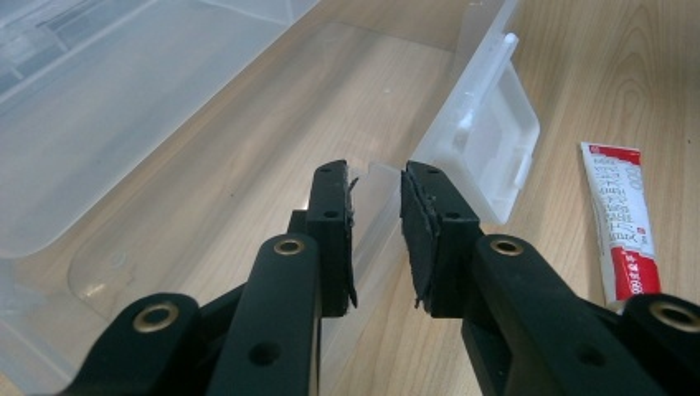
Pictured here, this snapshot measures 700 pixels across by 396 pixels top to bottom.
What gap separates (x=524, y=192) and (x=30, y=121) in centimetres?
37.8

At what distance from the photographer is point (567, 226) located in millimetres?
213

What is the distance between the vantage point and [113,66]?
0.320 m

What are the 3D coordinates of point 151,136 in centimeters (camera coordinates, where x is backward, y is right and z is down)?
(-26.9, -15.0, -4.7)

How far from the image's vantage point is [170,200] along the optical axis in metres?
0.234

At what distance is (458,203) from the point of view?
0.289ft

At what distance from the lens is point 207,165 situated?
249 millimetres

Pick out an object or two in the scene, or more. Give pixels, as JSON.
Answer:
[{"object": "hanging latch", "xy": [497, 139]}]

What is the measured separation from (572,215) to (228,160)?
0.740ft

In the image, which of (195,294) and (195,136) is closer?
(195,294)

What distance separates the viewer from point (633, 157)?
0.765 feet

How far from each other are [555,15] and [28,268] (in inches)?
18.07

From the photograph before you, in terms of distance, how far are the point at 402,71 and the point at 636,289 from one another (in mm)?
217

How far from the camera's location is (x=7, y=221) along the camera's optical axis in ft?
0.771

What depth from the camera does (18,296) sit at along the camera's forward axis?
206mm

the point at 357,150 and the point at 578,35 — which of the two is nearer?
the point at 357,150

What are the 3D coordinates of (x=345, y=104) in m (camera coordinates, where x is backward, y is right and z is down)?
(-0.278, -0.003, -0.072)

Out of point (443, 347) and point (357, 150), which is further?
point (357, 150)
